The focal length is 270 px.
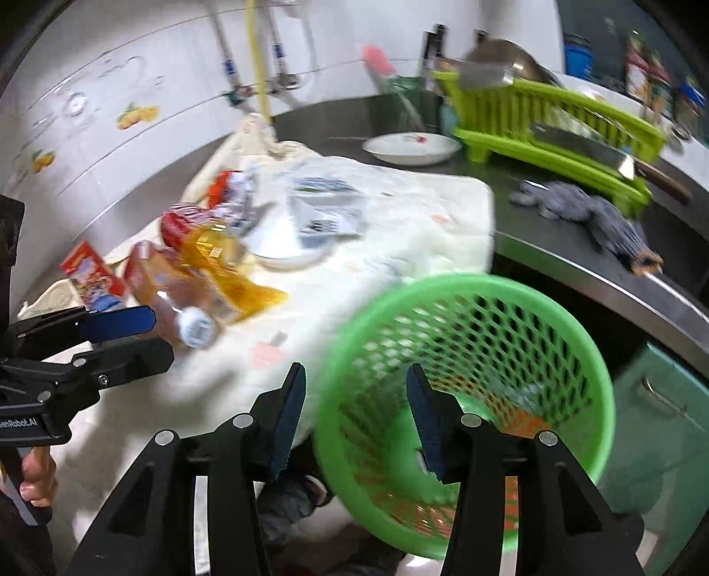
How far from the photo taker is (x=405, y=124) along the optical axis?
23.84 inches

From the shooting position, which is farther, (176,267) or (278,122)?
(278,122)

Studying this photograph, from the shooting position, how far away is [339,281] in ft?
0.812

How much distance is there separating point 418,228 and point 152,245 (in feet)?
0.991

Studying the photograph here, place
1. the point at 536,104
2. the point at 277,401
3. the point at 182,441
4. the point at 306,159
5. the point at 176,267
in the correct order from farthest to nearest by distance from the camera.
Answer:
the point at 306,159 > the point at 536,104 > the point at 176,267 > the point at 277,401 > the point at 182,441

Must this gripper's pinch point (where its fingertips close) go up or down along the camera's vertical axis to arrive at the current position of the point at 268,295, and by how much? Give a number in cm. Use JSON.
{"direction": "up", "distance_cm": 4.1}

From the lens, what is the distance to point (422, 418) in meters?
0.093

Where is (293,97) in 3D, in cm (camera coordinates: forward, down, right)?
(58.8, -56.5, -16.6)

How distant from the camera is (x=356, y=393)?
258 millimetres

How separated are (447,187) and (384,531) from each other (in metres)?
0.371

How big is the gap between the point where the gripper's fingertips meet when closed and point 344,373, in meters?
0.106

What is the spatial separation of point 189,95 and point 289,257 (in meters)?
0.540

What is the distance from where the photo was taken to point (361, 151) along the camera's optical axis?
55.1 centimetres

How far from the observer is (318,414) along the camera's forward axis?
0.668 ft

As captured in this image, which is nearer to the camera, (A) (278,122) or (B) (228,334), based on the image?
(B) (228,334)

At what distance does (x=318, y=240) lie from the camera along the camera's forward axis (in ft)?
0.860

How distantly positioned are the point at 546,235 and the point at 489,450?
0.304 meters

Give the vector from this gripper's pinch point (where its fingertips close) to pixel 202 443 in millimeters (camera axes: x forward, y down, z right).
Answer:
(-63, 8, -48)

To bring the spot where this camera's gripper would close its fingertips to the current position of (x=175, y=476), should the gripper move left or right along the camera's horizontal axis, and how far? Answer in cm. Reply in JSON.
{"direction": "left", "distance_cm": 4.9}

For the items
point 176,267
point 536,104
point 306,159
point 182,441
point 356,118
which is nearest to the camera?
point 182,441

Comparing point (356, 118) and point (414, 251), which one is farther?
point (356, 118)

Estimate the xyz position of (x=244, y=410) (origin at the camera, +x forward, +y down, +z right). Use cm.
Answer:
(18.8, 8.5, -8.4)

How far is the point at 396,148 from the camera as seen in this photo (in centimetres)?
50.4

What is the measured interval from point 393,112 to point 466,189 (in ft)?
1.570

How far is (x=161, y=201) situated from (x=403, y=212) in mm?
524

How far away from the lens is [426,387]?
98mm

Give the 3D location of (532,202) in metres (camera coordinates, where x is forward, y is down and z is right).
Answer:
(0.303, -0.138, 0.251)
